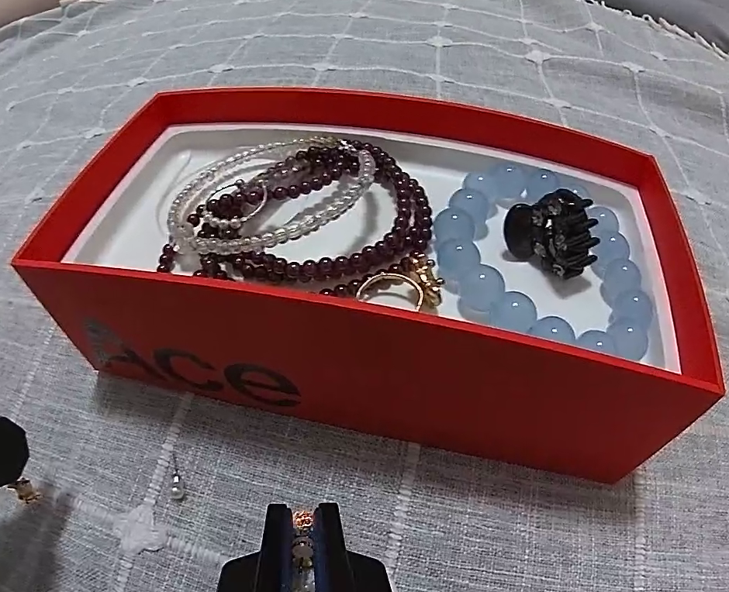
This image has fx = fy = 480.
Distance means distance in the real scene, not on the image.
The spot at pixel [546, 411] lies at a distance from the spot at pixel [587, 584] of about 53 millimetres.
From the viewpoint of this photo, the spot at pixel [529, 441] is 114 millimetres away.
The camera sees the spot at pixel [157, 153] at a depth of 157 millimetres.
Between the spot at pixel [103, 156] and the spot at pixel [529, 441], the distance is 154 millimetres.
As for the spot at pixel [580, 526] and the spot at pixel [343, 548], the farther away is the spot at pixel [580, 526].
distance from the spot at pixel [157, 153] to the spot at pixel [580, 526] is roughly 182 millimetres
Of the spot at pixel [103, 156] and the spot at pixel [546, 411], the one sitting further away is the spot at pixel [103, 156].
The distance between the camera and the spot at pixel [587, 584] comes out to 102 millimetres.
